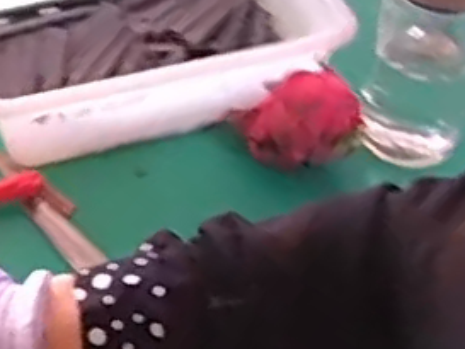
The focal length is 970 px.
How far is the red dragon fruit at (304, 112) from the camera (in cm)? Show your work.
Opposite edges: (250, 154), (352, 90)
Actual size ≈ 8.1 cm
Size in the image = √((352 - 250)² + (154 - 90)²) = 120 px
Depth = focal length · actual size / size in the image = 970 · 8.1 / 120 = 65.5 cm
